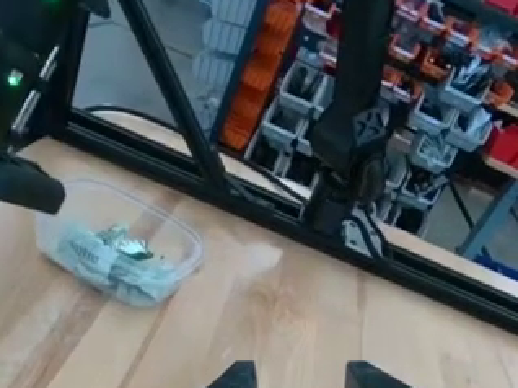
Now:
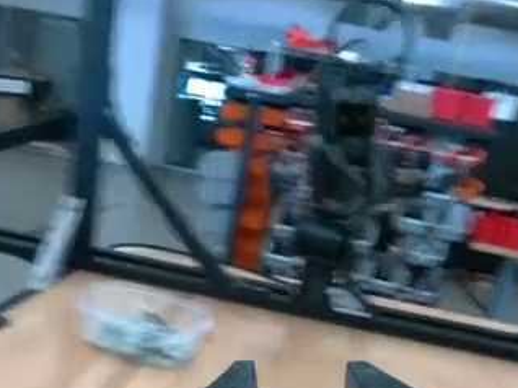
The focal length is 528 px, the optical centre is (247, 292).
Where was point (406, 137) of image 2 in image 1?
[450, 19]
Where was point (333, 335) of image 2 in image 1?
[338, 276]
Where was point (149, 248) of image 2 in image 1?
[134, 116]
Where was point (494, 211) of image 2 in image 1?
[516, 122]
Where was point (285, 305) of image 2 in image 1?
[290, 230]
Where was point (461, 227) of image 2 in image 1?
[478, 136]
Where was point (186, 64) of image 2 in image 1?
out of view
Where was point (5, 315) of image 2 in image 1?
out of view
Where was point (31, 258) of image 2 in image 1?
out of view
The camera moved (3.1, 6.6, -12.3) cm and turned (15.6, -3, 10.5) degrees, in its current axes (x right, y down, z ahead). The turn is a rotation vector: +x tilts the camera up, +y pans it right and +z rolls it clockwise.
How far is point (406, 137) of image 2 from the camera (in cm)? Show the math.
Match in image 1: (450, 19)
Lens distortion: small
Without the rotation = (450, 19) rotated by (-15.6, 3, -10.5) degrees = (423, 148)
Shift in x = 423 − 406 = 17 px
Pixels from centre = 423 − 247 = 176 px
Depth = (focal length × move right − pixels from centre × move ahead) ÷ shift = (528 × 3.1 − 176 × (-12.3)) ÷ 17 = (1636.8 − (-2164.8)) ÷ 17 = 3801.6 ÷ 17 = 223.6 cm
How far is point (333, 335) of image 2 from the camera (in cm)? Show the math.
Match in image 1: (338, 276)
Lens distortion: small
Without the rotation = (338, 276) rotated by (-15.6, 3, -10.5) degrees = (378, 402)
Shift in y = 402 − 335 = 67 px
Pixels from centre = 402 − 292 = 110 px
Depth = (focal length × move down − pixels from centre × move ahead) ÷ shift = (528 × 6.6 − 110 × (-12.3)) ÷ 67 = (3484.8 − (-1353)) ÷ 67 = 4837.8 ÷ 67 = 72.2 cm
